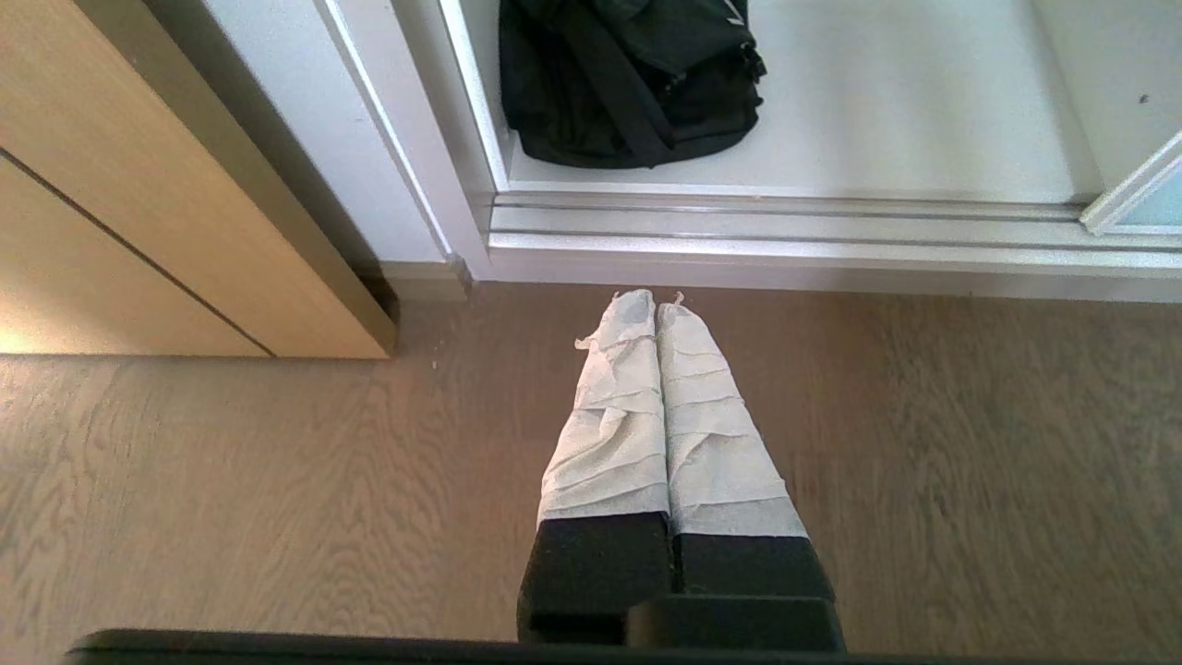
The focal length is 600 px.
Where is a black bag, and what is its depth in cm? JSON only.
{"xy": [630, 72], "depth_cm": 70.8}
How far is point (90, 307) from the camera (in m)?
0.65
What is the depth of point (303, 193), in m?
0.63
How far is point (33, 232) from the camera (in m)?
0.52
